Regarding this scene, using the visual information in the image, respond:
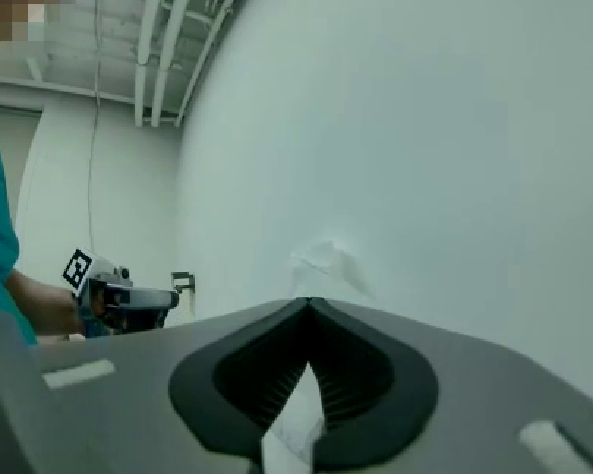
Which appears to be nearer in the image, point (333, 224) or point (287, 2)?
point (333, 224)

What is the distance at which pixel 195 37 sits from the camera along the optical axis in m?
1.28

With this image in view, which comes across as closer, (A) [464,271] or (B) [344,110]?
(A) [464,271]

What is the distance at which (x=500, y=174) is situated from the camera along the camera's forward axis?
0.14 m

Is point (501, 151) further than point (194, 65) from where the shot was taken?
No

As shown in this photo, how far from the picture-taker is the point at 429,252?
194mm

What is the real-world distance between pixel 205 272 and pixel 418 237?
90.5 cm

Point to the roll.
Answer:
(322,259)

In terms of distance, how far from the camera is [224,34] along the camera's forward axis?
1.02 m

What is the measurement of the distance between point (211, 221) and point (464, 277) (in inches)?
33.15

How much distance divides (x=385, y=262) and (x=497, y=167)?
147mm

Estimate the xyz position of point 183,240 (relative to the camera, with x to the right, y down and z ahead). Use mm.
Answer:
(-775, 44, 1482)

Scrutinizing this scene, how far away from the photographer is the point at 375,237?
247 millimetres

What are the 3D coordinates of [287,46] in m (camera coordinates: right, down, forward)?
(-0.033, -0.451, 0.409)

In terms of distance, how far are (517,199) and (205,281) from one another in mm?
1013

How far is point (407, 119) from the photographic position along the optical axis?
19.9 centimetres

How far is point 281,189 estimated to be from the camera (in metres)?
0.41

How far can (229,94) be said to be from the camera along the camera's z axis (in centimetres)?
77.2
